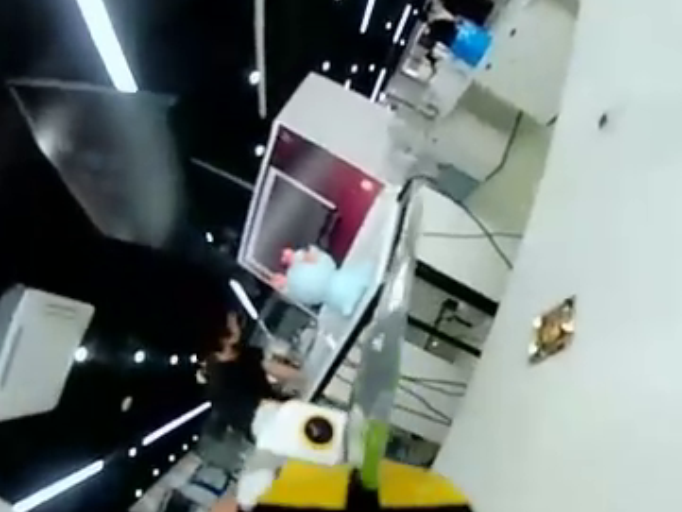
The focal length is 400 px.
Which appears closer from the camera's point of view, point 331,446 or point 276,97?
point 331,446

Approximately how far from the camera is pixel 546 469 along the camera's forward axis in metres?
0.248

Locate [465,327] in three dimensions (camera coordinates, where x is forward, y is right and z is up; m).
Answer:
(2.211, 0.729, -0.414)

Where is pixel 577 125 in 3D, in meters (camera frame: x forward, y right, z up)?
(0.514, 0.362, 0.211)

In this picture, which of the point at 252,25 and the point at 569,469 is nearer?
the point at 569,469

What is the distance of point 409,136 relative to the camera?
13.460ft

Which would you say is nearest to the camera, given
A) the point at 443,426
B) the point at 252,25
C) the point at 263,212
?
the point at 263,212

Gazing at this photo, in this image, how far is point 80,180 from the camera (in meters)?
0.719

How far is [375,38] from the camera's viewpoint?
17.529 feet

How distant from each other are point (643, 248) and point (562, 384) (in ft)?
0.458

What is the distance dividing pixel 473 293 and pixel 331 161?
1.358 ft

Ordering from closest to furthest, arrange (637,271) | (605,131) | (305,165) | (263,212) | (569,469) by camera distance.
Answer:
1. (569,469)
2. (637,271)
3. (605,131)
4. (305,165)
5. (263,212)

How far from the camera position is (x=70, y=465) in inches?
134.44

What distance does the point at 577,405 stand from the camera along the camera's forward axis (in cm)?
25.9

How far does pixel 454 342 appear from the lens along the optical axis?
164.3 centimetres

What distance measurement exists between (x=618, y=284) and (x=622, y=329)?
0.049m

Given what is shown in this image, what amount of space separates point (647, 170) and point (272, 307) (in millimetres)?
5118

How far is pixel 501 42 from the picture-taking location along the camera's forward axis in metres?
2.351

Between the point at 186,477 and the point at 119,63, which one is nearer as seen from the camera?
the point at 119,63

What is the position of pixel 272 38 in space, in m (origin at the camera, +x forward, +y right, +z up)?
(3.876, -0.766, 2.415)

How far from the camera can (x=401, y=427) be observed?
70.18 inches

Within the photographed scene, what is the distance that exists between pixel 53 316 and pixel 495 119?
425.8 cm

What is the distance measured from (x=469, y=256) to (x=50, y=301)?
2657 mm
